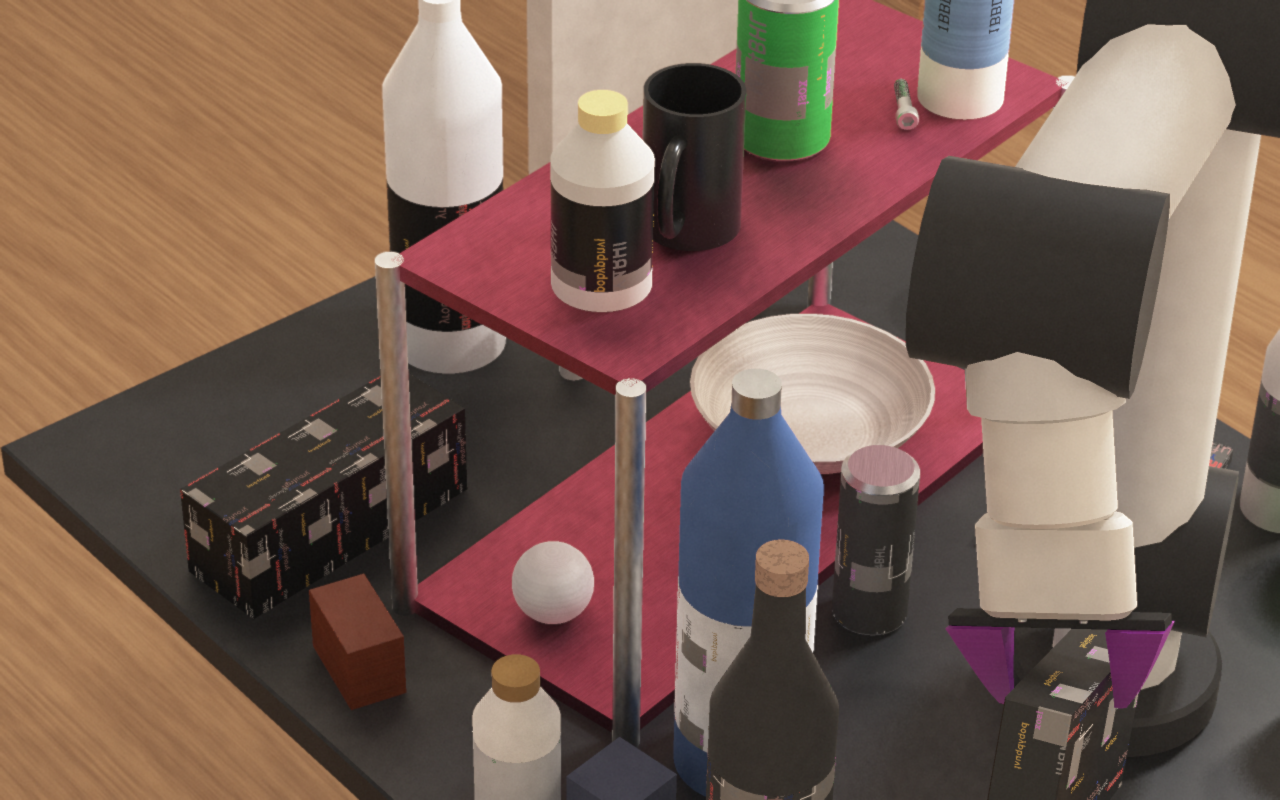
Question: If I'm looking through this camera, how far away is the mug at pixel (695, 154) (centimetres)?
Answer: 187

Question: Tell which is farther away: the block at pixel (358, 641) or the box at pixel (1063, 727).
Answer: block

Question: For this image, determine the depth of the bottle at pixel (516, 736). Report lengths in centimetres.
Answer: 185

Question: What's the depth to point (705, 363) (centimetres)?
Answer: 223

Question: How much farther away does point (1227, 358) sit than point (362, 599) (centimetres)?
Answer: 146

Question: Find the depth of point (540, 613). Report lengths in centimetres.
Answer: 203

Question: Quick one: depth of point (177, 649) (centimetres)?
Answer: 305

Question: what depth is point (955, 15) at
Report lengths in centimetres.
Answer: 200

